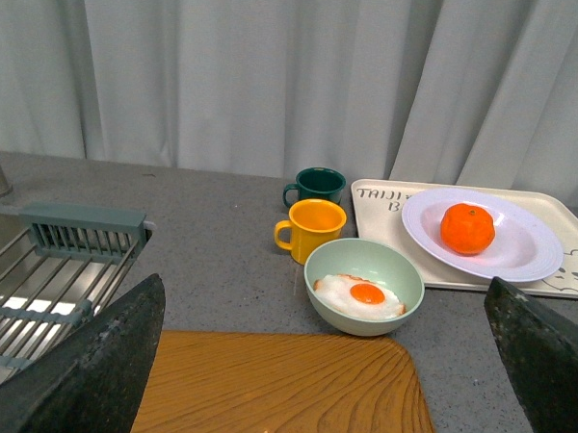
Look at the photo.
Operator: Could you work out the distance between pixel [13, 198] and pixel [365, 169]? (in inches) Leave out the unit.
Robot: 24.1
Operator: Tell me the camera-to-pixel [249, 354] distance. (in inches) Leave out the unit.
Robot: 15.2
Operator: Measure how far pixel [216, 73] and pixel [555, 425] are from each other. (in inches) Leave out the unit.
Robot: 25.5
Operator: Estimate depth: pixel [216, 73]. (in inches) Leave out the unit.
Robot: 25.0
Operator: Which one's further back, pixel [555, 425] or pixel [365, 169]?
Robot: pixel [365, 169]
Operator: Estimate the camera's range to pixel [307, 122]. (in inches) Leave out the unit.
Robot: 26.6
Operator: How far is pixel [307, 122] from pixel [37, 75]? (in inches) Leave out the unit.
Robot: 18.9
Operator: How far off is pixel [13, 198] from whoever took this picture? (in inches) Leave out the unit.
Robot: 25.1
